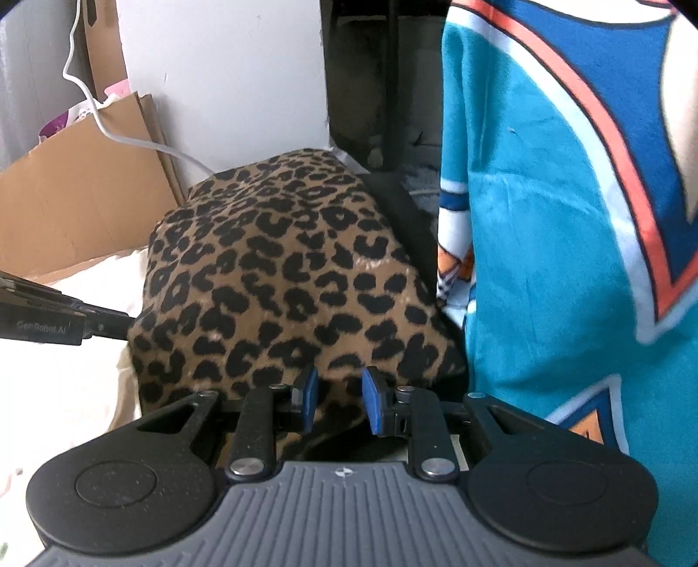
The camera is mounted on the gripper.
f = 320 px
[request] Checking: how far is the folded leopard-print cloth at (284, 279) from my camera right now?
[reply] 8.0 in
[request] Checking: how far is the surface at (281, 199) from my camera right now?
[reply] 9.9 in
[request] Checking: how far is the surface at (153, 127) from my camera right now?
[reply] 11.6 in
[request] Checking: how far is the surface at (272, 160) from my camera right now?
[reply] 13.3 in
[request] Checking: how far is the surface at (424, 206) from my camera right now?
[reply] 16.6 in
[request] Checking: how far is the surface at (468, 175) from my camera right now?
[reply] 5.4 in
